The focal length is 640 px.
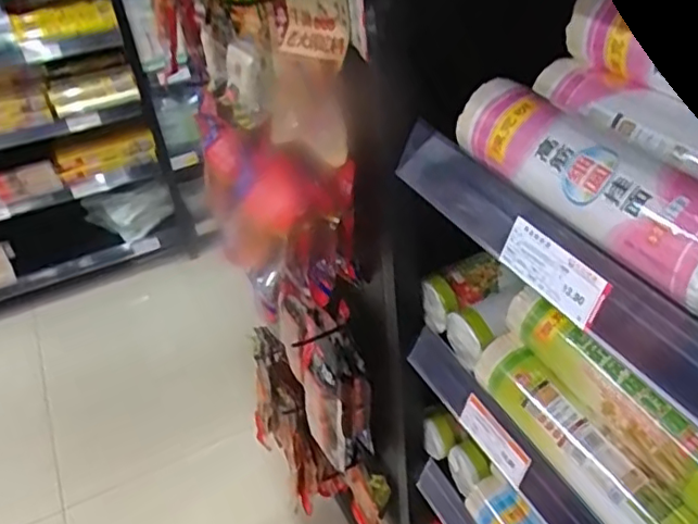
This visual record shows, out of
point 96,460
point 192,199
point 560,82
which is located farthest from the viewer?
point 192,199

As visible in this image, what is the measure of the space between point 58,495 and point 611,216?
1.601 metres

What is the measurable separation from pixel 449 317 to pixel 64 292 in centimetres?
173.8

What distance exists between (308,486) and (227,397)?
80.0 centimetres

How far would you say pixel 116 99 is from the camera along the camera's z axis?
1.894m

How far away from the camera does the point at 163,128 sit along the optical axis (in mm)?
1924

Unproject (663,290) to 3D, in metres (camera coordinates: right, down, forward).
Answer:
(0.186, 0.017, 0.374)

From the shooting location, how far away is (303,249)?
71.8cm

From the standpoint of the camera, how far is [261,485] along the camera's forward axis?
1.686 m

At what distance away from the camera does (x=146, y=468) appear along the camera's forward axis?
1.636 metres

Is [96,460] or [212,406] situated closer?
[96,460]

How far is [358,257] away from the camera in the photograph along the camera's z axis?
0.763 m

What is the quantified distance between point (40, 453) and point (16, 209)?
68.1 cm

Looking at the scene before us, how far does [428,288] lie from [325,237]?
0.128 metres

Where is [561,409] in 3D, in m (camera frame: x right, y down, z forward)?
(0.186, 0.129, 0.557)

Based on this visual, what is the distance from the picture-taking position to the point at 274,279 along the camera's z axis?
721mm

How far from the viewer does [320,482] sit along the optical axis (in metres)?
1.172

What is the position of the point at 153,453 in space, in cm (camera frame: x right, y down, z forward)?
(-51.0, 50.1, 169.8)

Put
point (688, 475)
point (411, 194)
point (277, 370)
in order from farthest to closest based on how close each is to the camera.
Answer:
point (277, 370)
point (411, 194)
point (688, 475)

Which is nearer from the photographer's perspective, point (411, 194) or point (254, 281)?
point (411, 194)

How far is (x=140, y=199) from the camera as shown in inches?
82.20

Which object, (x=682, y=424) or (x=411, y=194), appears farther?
(x=411, y=194)

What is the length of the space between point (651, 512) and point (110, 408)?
60.66 inches
